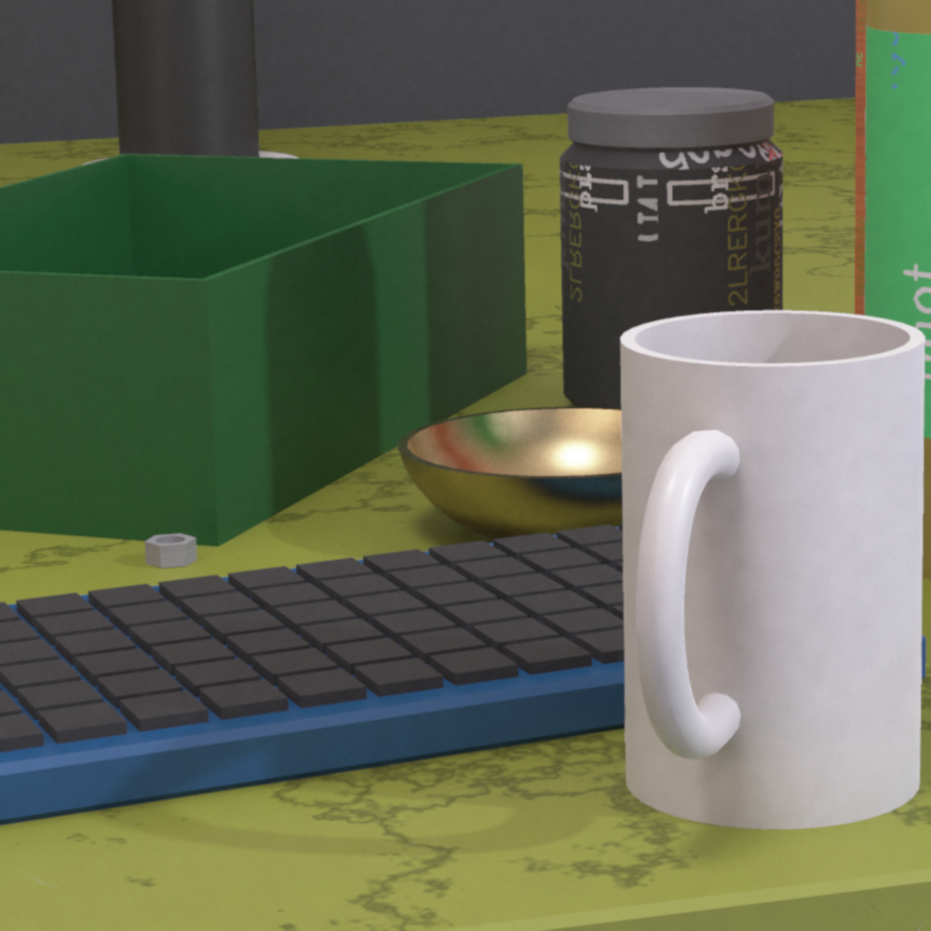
The real-world distance between the bowl near <525, 454> and the jar near <663, 220> is approximately 12.4 cm.
The estimated depth of the point at <870, 368> from the camera is 61.8 cm.
The z-distance from the camera to the jar near <663, 220> is 100.6 cm.
